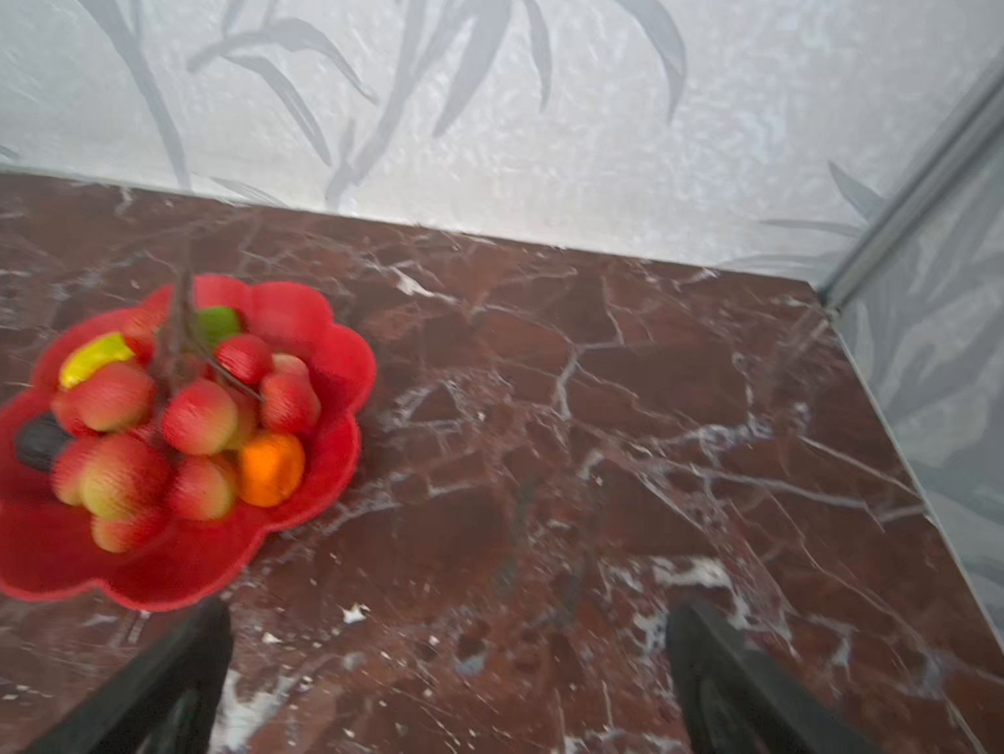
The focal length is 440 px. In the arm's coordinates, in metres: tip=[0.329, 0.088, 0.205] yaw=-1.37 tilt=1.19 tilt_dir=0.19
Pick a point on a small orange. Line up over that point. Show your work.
Small orange: at (270, 456)
Where the gripper would land: (432, 718)
Offset right in the picture ≈ -0.106 m
Offset up in the picture ≈ 0.125 m
Picture right, in the arm's axes = (cos(yaw), sin(yaw)) = (cos(-1.37), sin(-1.37)) = (0.199, -0.980)
Picture up, in the arm's axes = (-sin(yaw), cos(yaw)) = (0.980, 0.199)
Move = offset right × picture right + offset up × picture up = -0.106 × (0.199, -0.980) + 0.125 × (0.980, 0.199) = (0.101, 0.129) m
Goal = tip + move = (0.329, 0.088) + (0.101, 0.129) = (0.430, 0.217) m
Distance to move = √(0.101² + 0.129²) = 0.164 m
Lined up to begin with (within 0.02 m)? 0.164 ≥ 0.02, so no
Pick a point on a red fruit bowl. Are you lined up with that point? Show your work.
Red fruit bowl: at (42, 555)
Where the gripper would land: (432, 718)
Offset right in the picture ≈ -0.228 m
Offset up in the picture ≈ 0.071 m
Picture right, in the arm's axes = (cos(yaw), sin(yaw)) = (cos(-1.37), sin(-1.37)) = (0.199, -0.980)
Picture up, in the arm's axes = (-sin(yaw), cos(yaw)) = (0.980, 0.199)
Move = offset right × picture right + offset up × picture up = -0.228 × (0.199, -0.980) + 0.071 × (0.980, 0.199) = (0.024, 0.238) m
Goal = tip + move = (0.329, 0.088) + (0.024, 0.238) = (0.353, 0.326) m
Distance to move = √(0.024² + 0.238²) = 0.239 m
Lined up (within 0.02 m)? 0.239 ≥ 0.02, so no
